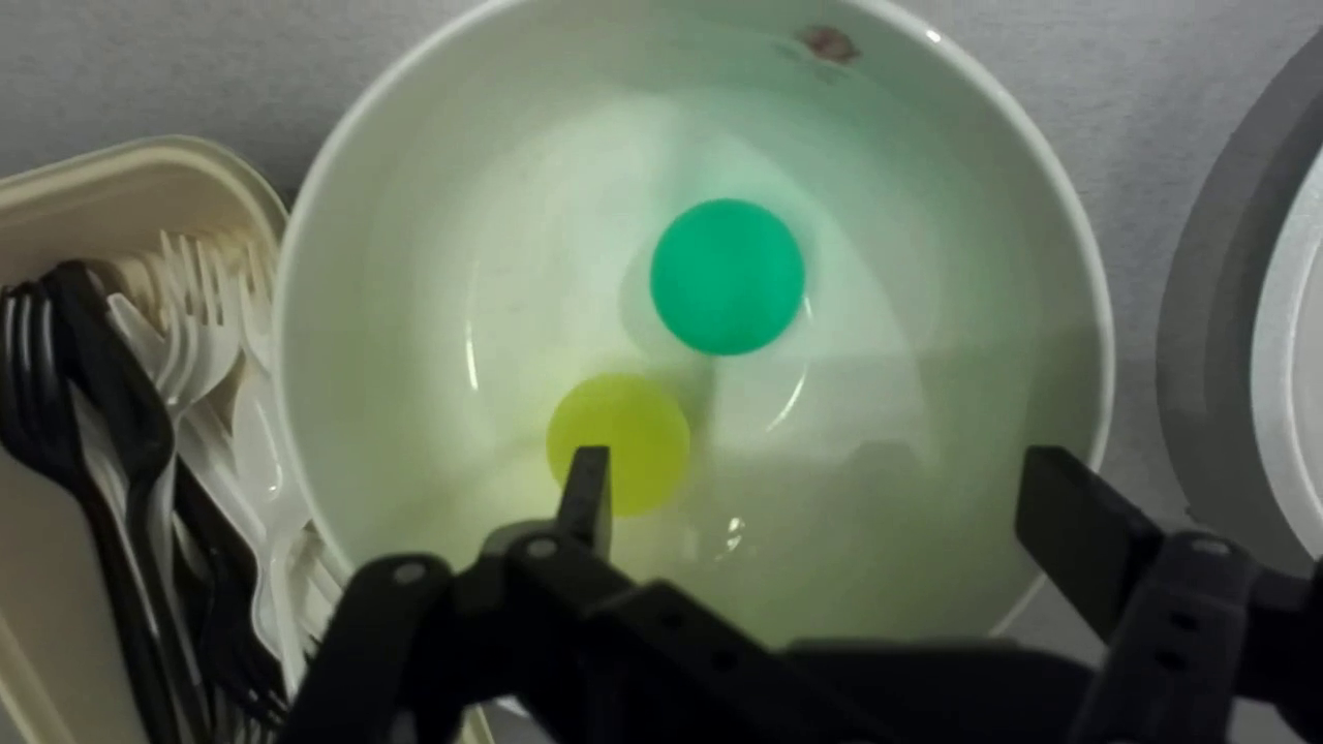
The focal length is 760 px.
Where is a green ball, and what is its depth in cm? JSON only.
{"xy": [727, 278], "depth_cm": 20.4}
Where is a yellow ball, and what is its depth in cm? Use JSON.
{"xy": [646, 450], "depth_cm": 21.6}
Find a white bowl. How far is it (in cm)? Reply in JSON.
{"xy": [465, 259], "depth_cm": 21.0}
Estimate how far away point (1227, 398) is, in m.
0.229
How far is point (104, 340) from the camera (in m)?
0.236
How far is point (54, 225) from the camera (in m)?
0.211
